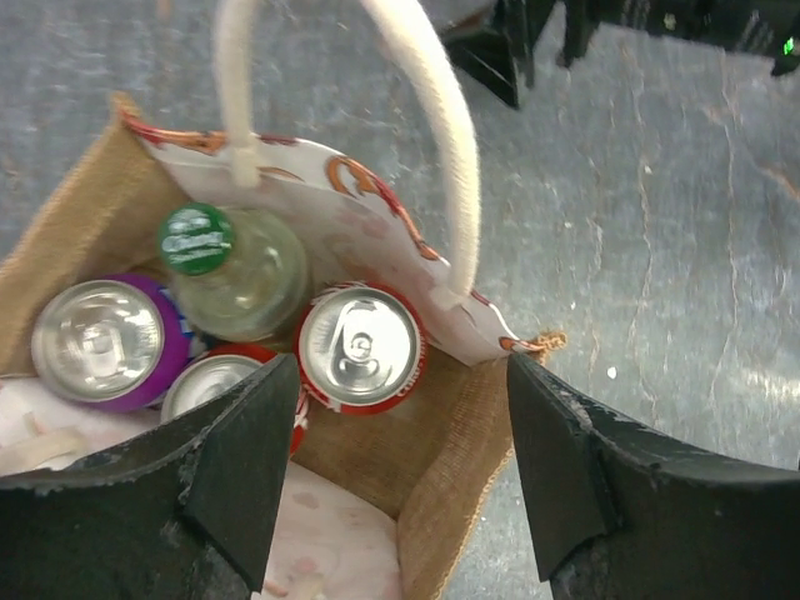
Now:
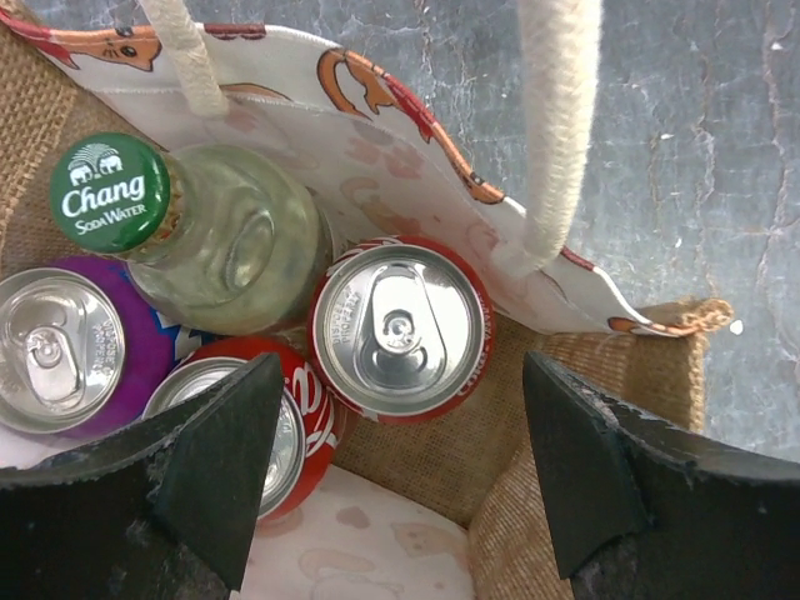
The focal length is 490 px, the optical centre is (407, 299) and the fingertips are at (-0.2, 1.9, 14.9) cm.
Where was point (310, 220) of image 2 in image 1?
[303, 265]
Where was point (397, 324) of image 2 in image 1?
[360, 342]
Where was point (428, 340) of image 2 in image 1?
[379, 355]
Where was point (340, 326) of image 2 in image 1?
[320, 340]
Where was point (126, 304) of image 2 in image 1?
[165, 312]
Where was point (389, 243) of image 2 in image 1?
[358, 286]
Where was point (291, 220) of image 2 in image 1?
[293, 263]
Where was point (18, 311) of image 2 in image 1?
[81, 309]
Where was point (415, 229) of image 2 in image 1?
[377, 276]
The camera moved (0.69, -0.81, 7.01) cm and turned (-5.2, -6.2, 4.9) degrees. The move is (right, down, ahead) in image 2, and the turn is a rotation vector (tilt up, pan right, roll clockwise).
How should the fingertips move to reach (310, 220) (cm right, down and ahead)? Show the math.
In image 1: (303, 265)
Lens distortion: small
Without the rotation = (303, 265) rotated by (5.2, 6.2, -4.9) degrees = (352, 228)
Parallax in x = 352 − 310 = 42 px
Pixels from centre = 352 − 407 = -55 px
Depth = (focal length × move right − pixels from centre × move ahead) ÷ parallax = (490 × 0.69 − (-55) × 7.01) ÷ 42 = (338.1 − (-385.55)) ÷ 42 = 723.65 ÷ 42 = 17.2 cm
Right of the camera = (x − centre x) × depth ÷ focal length = (310 − 407) × 17.2 ÷ 490 = -3.4 cm
Down from the camera = (y − centre y) × depth ÷ focal length = (220 − 299) × 17.2 ÷ 490 = -2.8 cm
From the fingertips = (right, down, depth) − fingertips = (-3.4, -2.8, 17.2) − (-0.2, 1.9, 14.9) = (-3.2, -4.7, 2.3) cm
Would closing now pinch that exact spot? no
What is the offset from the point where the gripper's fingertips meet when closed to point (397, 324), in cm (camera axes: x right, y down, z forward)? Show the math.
In image 1: (360, 342)
Lens distortion: small
Without the rotation = (360, 342) rotated by (5.2, 6.2, -4.9) degrees = (415, 299)
Parallax in y = 299 − 324 = -25 px
Pixels from centre = 299 − 299 = 0 px
Depth = (focal length × move down − pixels from centre × move ahead) ÷ parallax = (490 × (-0.81) − 0 × 7.01) ÷ (-25) = (-396.9 − 0) ÷ (-25) = -396.9 ÷ (-25) = 15.9 cm
Right of the camera = (x − centre x) × depth ÷ focal length = (397 − 407) × 15.9 ÷ 490 = -0.3 cm
Down from the camera = (y − centre y) × depth ÷ focal length = (324 − 299) × 15.9 ÷ 490 = 0.8 cm
From the fingertips = (right, down, depth) − fingertips = (-0.3, 0.8, 15.9) − (-0.2, 1.9, 14.9) = (-0.1, -1.1, 1.0) cm
Would closing now pinch that exact spot? maybe
